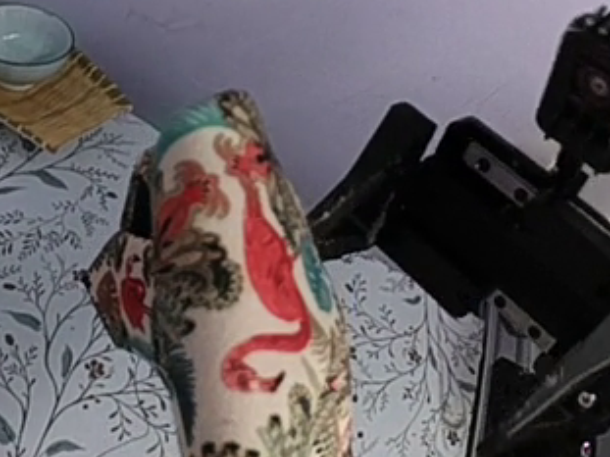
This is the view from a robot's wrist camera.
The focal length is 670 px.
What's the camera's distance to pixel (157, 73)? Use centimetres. The camera is separated from pixel (157, 73) by 75.0 centimetres.
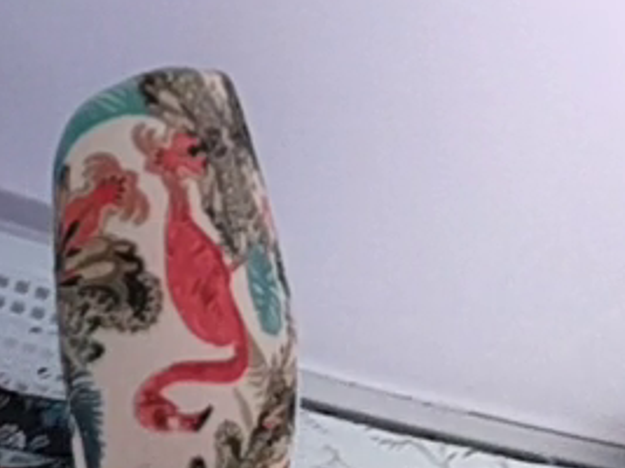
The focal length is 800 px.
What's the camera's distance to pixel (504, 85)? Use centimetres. The camera is separated from pixel (504, 85) by 34.5 centimetres.
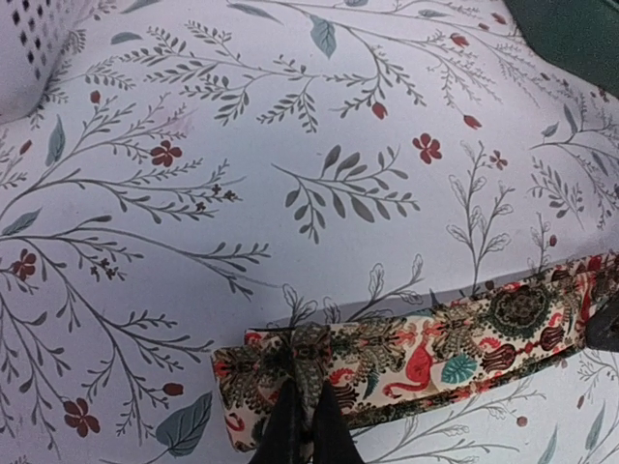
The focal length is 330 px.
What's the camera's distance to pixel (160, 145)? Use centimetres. The camera is separated from pixel (160, 145) by 14.2 centimetres.
